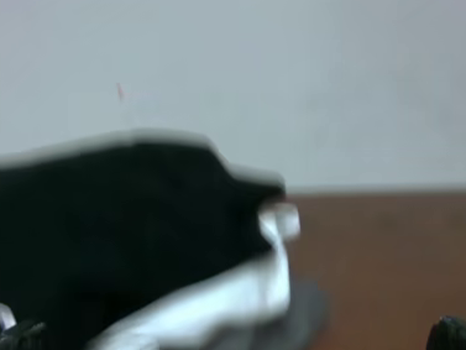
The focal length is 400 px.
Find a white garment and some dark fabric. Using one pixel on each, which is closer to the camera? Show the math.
White garment: pixel (242, 297), depth ≈ 24.7 cm
Dark fabric: pixel (78, 234), depth ≈ 21.0 cm
Comparison: 21.0 < 24.7
Closer to the camera: dark fabric
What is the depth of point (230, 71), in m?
0.562
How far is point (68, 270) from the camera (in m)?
0.202
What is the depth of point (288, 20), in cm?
53.3
